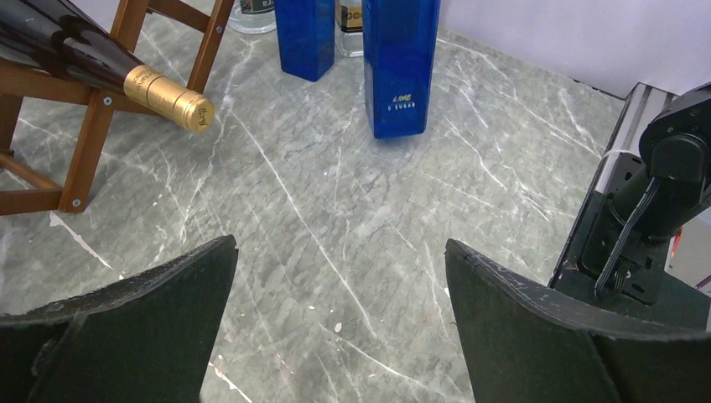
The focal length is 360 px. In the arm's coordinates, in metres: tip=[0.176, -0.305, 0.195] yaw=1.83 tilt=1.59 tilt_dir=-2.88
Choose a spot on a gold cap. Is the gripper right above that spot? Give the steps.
Gold cap: pixel (152, 90)
Where the gripper would land: (331, 370)
Offset right in the image ≈ -0.146 m
Offset up in the image ≈ 0.153 m
Image right, in the arm's axes = (cos(yaw), sin(yaw)) = (cos(1.83), sin(1.83)) = (-0.256, 0.967)
Image up, in the arm's axes = (-sin(yaw), cos(yaw)) = (-0.967, -0.256)
Move = offset right * image right + offset up * image up = -0.146 * (-0.256, 0.967) + 0.153 * (-0.967, -0.256) = (-0.111, -0.180) m
New position = tip + move = (0.176, -0.305) + (-0.111, -0.180) = (0.065, -0.485) m
Length of the move = sqrt((-0.111)^2 + (-0.180)^2) = 0.211 m
Lined up (within 0.02 m)? 0.211 >= 0.02, so no
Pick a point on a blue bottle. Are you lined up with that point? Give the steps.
Blue bottle: pixel (304, 16)
Where the gripper would land: (331, 370)
Offset right in the image ≈ -0.058 m
Offset up in the image ≈ 0.384 m
Image right, in the arm's axes = (cos(yaw), sin(yaw)) = (cos(1.83), sin(1.83)) = (-0.256, 0.967)
Image up, in the arm's axes = (-sin(yaw), cos(yaw)) = (-0.967, -0.256)
Move = offset right * image right + offset up * image up = -0.058 * (-0.256, 0.967) + 0.384 * (-0.967, -0.256) = (-0.356, -0.154) m
New position = tip + move = (0.176, -0.305) + (-0.356, -0.154) = (-0.180, -0.459) m
Length of the move = sqrt((-0.356)^2 + (-0.154)^2) = 0.388 m
Lined up (within 0.02 m)? 0.388 >= 0.02, so no
